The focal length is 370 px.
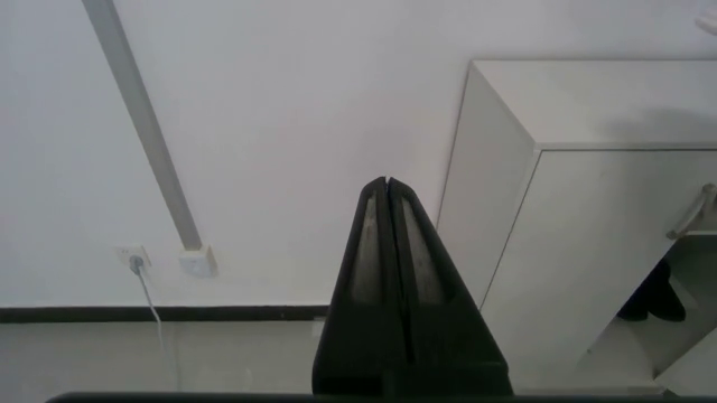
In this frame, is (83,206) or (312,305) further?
(312,305)

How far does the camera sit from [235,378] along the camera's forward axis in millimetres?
976

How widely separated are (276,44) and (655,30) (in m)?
0.600

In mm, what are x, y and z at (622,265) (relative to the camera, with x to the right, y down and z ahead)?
(379, 85, 517)

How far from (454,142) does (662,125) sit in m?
0.334

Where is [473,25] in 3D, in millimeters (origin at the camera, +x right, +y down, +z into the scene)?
(180, -279, 562)

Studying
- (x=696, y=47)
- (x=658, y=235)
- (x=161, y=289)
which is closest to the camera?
(x=658, y=235)

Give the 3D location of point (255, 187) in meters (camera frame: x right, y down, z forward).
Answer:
(-0.207, -0.038, 0.757)

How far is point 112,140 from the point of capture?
67.9cm

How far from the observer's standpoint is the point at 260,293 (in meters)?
1.000

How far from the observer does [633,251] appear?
0.496 m

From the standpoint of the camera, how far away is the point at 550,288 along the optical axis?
0.540 metres

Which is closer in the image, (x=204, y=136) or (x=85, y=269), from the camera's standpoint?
(x=204, y=136)

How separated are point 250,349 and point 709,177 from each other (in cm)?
102.6

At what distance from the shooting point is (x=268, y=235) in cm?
85.1

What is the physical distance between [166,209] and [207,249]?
135 millimetres

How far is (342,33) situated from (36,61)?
0.487 m

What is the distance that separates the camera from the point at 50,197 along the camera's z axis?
765mm

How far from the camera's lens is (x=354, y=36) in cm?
56.8

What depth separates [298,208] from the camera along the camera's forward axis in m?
0.800

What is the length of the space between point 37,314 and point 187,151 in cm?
79.7

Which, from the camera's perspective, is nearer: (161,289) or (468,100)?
(468,100)

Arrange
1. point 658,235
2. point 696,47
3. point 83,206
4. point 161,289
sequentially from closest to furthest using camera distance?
point 658,235 < point 696,47 < point 83,206 < point 161,289
